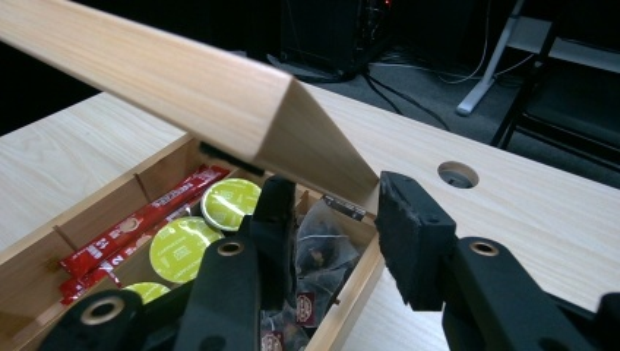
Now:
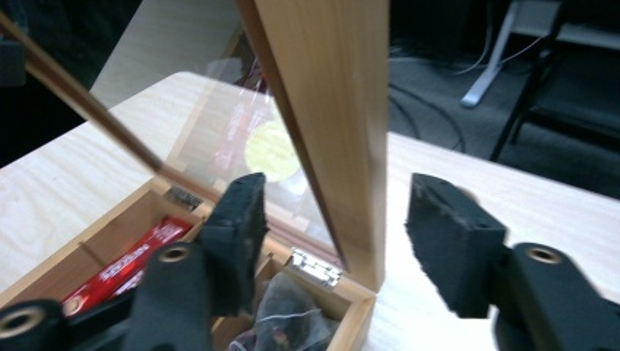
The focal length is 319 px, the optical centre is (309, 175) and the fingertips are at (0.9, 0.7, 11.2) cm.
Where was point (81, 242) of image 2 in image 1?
[135, 174]
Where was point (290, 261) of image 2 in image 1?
[323, 198]
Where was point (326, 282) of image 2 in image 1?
[356, 213]
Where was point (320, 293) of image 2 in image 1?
[350, 222]
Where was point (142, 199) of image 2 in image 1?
[185, 145]
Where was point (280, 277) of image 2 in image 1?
[316, 205]
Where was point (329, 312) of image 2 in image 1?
[355, 240]
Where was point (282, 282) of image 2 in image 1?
[318, 209]
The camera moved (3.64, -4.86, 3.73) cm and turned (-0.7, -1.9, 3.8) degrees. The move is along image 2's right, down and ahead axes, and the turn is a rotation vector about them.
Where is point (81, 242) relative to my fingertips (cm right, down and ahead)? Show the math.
Match in image 1: (135, 174)
Lens distortion: small
With the camera's turn undone = (135, 174) rotated by (0.7, 1.9, -3.8) degrees = (149, 181)
Shift in x = 149 − 81 = 68 px
Pixels from centre = 149 − 309 = -160 px
Depth = (focal length × move right − pixels from centre × move ahead) ÷ shift = (319 × 3.64 − (-160) × 3.73) ÷ 68 = (1161.16 − (-596.8)) ÷ 68 = 1757.96 ÷ 68 = 25.9 cm
Right of the camera ≈ -18.8 cm
Down from the camera ≈ 5.5 cm
Offset = (right, down, depth) − fingertips = (-18.8, 5.5, 25.9) − (0.9, 0.7, 11.2) = (-19.7, 4.8, 14.7) cm
Between the fingers? no
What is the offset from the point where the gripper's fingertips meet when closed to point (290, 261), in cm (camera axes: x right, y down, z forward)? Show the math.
Match in image 1: (323, 198)
Lens distortion: small
With the camera's turn undone = (323, 198) rotated by (0.7, 1.9, -3.8) degrees = (335, 193)
Shift in y = 193 − 261 = -68 px
Pixels from centre = 193 − 175 = 18 px
Depth = (focal length × move down − pixels from centre × move ahead) ÷ shift = (319 × (-4.86) − 18 × 3.73) ÷ (-68) = (-1550.34 − 67.14) ÷ (-68) = -1617.48 ÷ (-68) = 23.8 cm
Right of the camera = (x − centre x) × depth ÷ focal length = (290 − 309) × 23.8 ÷ 319 = -1.4 cm
Down from the camera = (y − centre y) × depth ÷ focal length = (261 − 175) × 23.8 ÷ 319 = 6.4 cm
Offset = (right, down, depth) − fingertips = (-1.4, 6.4, 23.8) − (0.9, 0.7, 11.2) = (-2.3, 5.7, 12.6) cm
Between the fingers? no
